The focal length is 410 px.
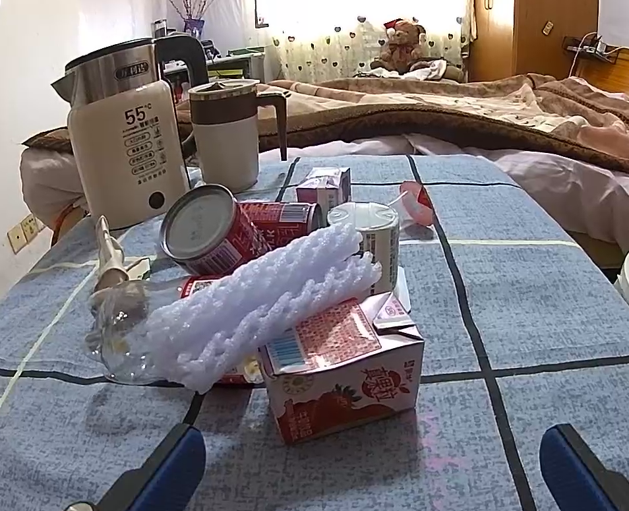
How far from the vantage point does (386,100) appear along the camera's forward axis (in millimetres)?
1376

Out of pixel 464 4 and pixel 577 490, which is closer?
pixel 577 490

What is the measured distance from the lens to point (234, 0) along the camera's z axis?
2.423 meters

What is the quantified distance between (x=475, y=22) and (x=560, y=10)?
71.1 centimetres

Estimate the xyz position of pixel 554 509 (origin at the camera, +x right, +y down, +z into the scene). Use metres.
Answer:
(0.101, 0.107, 0.125)

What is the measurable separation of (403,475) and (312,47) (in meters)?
2.872

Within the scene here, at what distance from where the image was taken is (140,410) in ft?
0.667

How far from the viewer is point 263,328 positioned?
155 millimetres

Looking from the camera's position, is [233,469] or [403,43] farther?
[403,43]

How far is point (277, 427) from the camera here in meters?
0.173

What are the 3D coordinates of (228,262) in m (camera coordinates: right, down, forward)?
(-0.048, 0.003, 0.223)

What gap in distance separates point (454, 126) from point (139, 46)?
57.7 cm

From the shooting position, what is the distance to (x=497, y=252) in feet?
1.027

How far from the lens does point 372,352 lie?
16.2cm

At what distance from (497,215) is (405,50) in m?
2.516

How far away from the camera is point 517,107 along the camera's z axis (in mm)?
1527

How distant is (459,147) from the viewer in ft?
2.430

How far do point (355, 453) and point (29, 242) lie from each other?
1642 mm

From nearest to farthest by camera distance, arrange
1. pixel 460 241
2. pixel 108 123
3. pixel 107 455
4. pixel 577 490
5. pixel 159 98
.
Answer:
pixel 577 490 → pixel 107 455 → pixel 460 241 → pixel 108 123 → pixel 159 98

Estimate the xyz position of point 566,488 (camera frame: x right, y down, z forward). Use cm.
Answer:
(6.3, 5.8, 7.6)

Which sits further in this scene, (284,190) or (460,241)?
(284,190)

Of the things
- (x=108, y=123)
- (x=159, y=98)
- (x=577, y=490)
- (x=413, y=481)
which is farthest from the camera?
(x=159, y=98)

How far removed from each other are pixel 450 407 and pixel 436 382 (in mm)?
19
